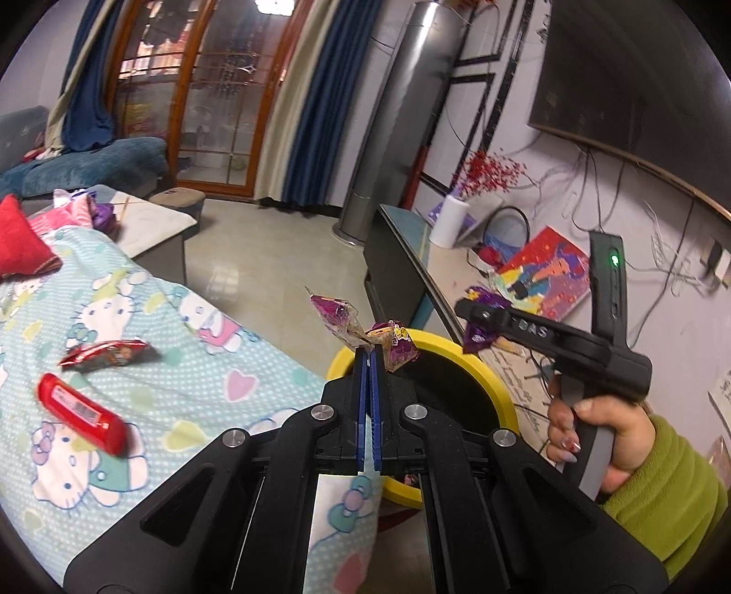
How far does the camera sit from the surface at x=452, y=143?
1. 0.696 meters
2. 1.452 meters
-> 2. 1.452 meters
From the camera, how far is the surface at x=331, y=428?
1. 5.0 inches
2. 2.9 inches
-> 2. 2.9 inches
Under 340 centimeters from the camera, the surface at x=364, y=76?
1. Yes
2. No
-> 1. Yes
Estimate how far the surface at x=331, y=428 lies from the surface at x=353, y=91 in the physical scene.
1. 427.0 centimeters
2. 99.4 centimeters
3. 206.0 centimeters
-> 3. 206.0 centimeters
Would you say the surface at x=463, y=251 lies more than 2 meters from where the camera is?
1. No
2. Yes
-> 1. No
